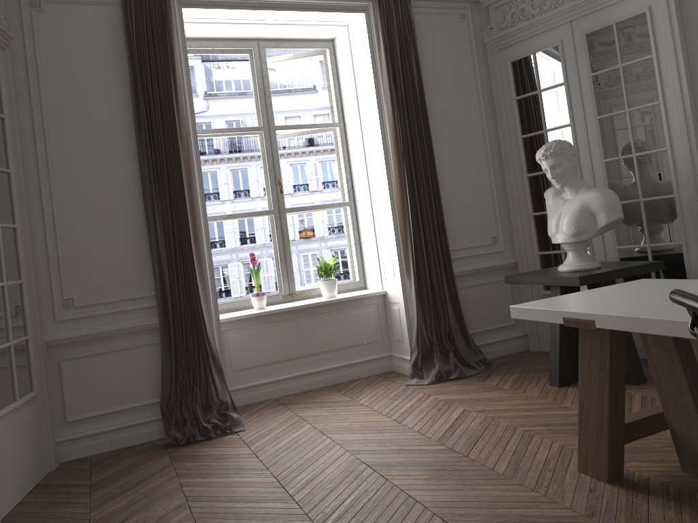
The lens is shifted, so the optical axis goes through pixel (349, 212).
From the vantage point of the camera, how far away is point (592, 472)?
8.62 feet

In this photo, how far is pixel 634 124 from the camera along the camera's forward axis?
4.39 metres

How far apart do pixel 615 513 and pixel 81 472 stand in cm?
293

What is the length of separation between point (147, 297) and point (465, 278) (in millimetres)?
2572

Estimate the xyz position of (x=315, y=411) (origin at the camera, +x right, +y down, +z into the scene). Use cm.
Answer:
(-23, 139, 422)

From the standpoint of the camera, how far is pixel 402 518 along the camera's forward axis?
248 centimetres

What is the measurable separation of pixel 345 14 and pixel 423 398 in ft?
10.2

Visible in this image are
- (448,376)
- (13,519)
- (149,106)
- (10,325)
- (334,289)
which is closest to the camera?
(13,519)

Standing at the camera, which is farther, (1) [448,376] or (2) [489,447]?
(1) [448,376]

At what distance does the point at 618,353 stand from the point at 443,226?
2.51 meters

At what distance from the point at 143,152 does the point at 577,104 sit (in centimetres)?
328

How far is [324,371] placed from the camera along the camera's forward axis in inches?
194

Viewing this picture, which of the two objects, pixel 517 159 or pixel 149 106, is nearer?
pixel 149 106

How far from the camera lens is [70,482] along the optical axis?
11.3ft

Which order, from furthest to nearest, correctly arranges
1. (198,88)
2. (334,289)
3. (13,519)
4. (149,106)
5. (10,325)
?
(198,88) > (334,289) > (149,106) > (10,325) > (13,519)

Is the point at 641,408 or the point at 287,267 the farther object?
the point at 287,267

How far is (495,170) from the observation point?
17.6 ft

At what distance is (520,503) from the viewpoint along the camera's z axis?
8.14 feet

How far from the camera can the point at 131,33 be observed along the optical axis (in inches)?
164

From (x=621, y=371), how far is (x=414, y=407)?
178 cm

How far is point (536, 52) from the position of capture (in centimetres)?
497

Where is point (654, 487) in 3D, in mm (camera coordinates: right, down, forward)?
(1252, 1126, 2468)

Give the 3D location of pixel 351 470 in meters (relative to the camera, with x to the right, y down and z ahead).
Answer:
(0.01, 1.31, 3.06)
